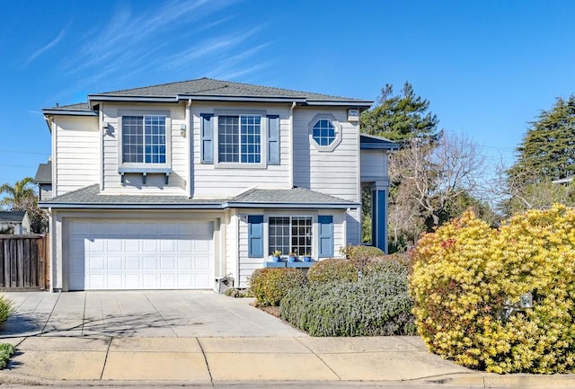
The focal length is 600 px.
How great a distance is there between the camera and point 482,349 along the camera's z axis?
350 inches

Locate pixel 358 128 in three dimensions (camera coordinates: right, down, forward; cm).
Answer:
(238, -224, 2012)

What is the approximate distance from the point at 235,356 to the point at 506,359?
13.3 ft

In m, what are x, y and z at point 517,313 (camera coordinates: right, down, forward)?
(3.53, 1.82, 9.17)

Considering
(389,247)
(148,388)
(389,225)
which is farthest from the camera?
(389,225)

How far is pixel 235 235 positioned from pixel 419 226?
17136mm

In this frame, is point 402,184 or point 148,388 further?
point 402,184

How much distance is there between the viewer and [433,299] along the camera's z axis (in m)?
9.43

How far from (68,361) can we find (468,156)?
27.9m

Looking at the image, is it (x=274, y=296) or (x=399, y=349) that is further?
(x=274, y=296)

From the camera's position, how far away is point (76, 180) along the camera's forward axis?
1919 cm

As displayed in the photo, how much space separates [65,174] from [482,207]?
2202cm

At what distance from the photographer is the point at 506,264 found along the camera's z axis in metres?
9.16

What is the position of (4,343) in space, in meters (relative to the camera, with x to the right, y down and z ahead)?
(-4.37, 2.30, 9.20)

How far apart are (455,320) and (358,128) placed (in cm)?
1174

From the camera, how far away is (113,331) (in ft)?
36.1

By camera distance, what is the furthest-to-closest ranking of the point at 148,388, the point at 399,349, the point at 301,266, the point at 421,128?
the point at 421,128
the point at 301,266
the point at 399,349
the point at 148,388

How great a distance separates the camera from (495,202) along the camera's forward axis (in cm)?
3269

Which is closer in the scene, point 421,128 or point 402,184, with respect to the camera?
point 402,184

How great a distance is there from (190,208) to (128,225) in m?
2.03

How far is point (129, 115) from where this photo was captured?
18625 millimetres

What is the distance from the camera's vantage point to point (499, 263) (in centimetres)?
902

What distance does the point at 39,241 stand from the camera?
18.2 m
